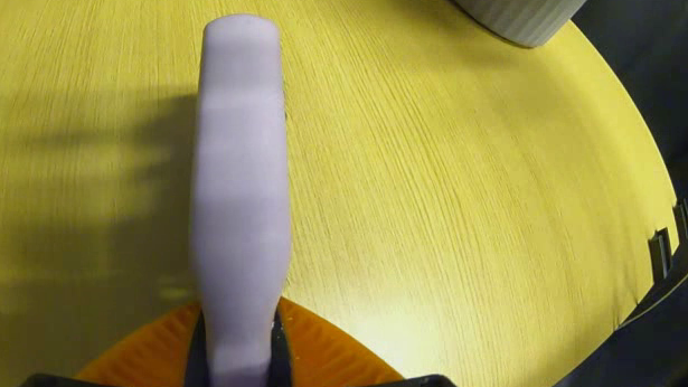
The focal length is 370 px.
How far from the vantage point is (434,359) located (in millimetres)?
216

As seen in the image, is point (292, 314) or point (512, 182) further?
point (512, 182)

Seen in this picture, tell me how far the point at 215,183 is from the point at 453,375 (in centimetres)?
22.2

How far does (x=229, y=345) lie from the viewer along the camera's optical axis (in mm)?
107

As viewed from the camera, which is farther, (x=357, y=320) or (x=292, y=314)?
(x=357, y=320)

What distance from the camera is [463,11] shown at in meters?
0.402

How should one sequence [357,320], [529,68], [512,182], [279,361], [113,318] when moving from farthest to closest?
[529,68] → [512,182] → [357,320] → [113,318] → [279,361]

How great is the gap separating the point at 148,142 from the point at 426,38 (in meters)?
0.298

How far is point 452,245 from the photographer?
25.1cm

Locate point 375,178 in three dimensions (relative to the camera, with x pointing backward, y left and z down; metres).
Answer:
(-0.249, -0.022, -0.011)

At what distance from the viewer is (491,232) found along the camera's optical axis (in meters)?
0.269

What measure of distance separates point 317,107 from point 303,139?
0.110 feet

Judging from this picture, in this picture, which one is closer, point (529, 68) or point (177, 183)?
point (177, 183)

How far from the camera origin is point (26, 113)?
0.170m

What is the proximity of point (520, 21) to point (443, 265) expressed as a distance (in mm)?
353

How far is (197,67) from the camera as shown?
234mm

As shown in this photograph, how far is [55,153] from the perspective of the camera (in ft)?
0.565

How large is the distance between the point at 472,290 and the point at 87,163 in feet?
0.918

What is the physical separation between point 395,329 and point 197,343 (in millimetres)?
139

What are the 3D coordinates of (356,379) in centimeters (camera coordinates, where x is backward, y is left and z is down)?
(-9.8, -0.8, 6.6)

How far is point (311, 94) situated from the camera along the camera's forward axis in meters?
0.260

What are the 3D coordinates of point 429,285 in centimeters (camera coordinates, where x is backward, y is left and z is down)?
(-23.3, -6.1, 7.1)

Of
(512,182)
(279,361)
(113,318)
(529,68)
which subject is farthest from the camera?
(529,68)
